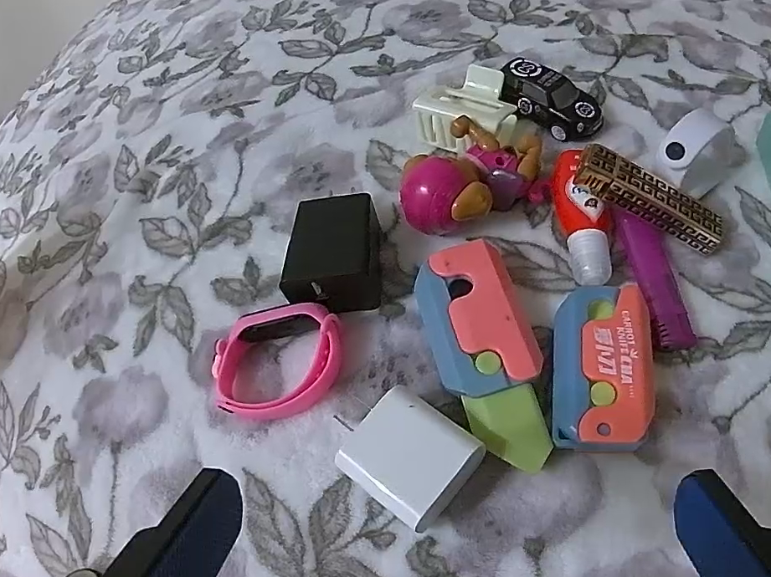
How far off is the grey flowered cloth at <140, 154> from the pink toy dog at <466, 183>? 26.2 cm
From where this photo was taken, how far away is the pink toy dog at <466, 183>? 23.4 cm
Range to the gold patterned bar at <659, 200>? 23.0 cm
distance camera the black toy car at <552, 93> 27.0 cm
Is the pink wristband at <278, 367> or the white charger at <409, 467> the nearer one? The white charger
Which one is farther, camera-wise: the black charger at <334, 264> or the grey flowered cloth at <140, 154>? The grey flowered cloth
